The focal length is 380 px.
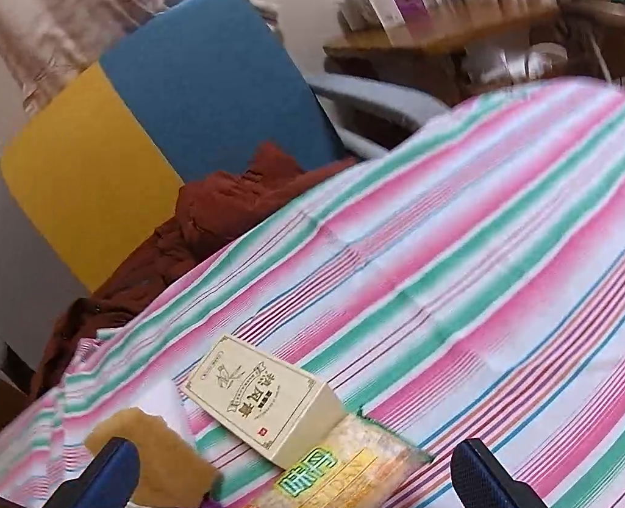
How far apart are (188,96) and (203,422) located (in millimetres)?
753

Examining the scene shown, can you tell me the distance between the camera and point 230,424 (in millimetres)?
194

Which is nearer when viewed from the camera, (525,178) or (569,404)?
(569,404)

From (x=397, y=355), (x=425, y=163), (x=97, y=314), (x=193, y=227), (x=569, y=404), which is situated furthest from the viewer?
(x=97, y=314)

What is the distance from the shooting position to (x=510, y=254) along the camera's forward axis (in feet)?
0.838

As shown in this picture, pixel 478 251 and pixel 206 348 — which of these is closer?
pixel 478 251

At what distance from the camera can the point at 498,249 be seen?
263mm

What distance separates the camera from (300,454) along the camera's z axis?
7.12 inches

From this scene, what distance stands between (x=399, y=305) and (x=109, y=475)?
226 mm

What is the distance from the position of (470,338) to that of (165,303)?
32.5 cm

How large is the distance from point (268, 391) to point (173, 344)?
0.602 ft

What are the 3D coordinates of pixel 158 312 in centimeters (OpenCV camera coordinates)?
(-17.3, 6.2, 39.7)

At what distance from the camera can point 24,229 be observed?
2.531ft

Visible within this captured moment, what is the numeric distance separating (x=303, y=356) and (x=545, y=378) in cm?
17.0

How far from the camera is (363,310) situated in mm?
279

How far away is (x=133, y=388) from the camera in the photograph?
32.6 centimetres

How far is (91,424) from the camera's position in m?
0.315

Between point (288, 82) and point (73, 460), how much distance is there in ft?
2.785

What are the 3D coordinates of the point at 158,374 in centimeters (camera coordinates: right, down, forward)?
(-14.8, 11.2, 32.5)

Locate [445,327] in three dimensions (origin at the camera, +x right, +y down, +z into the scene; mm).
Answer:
(89, 46, 237)

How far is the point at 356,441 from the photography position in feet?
0.599

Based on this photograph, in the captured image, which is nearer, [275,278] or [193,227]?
[275,278]

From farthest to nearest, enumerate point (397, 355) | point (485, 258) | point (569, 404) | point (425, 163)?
point (425, 163)
point (485, 258)
point (397, 355)
point (569, 404)
